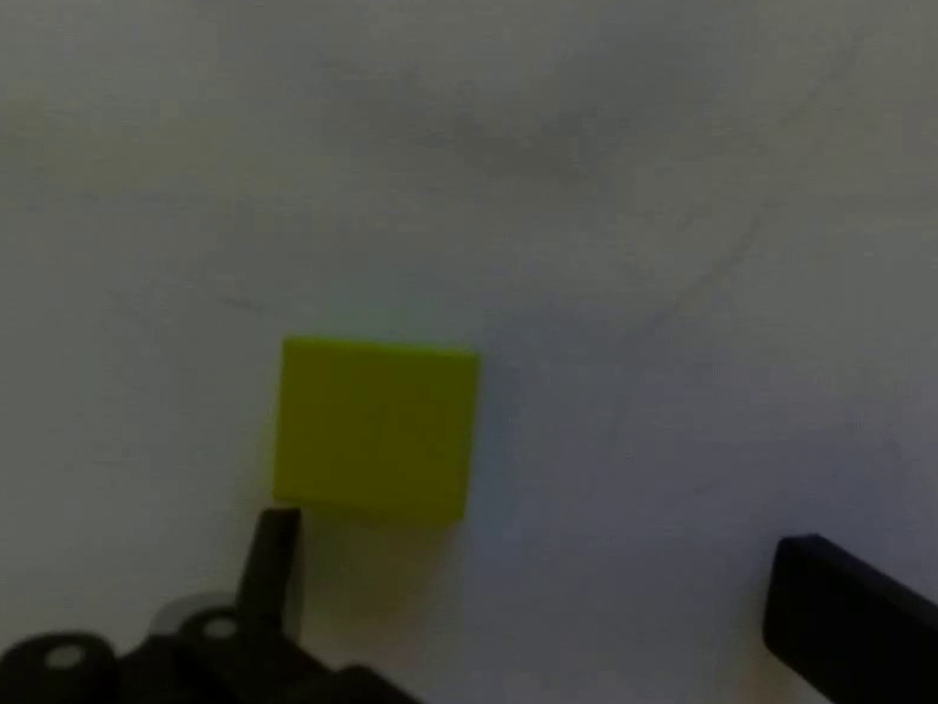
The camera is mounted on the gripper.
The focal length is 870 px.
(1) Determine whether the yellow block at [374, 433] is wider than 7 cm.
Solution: No
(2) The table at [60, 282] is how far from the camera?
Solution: 160 mm.
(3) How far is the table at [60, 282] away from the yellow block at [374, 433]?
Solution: Looks like 66 mm.
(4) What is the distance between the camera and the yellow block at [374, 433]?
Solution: It's about 143 mm away.
